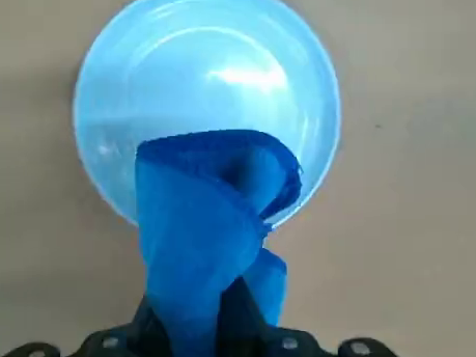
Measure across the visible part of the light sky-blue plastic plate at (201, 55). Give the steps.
True size: about 19.5 cm
Edge pixels: (75, 99), (339, 105)
Size in the image = sqrt((339 - 75)^2 + (105 - 99)^2) = 264 px
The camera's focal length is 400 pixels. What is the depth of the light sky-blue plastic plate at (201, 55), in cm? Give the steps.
Distance from the camera = focal length * true size / size in the image = 400 * 19.5 / 264 = 29.5 cm
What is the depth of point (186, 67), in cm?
30.5
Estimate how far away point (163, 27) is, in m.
0.293
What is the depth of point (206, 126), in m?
0.316
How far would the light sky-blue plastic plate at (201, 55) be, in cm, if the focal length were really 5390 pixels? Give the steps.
Distance from the camera = focal length * true size / size in the image = 5390 * 19.5 / 264 = 398.1 cm
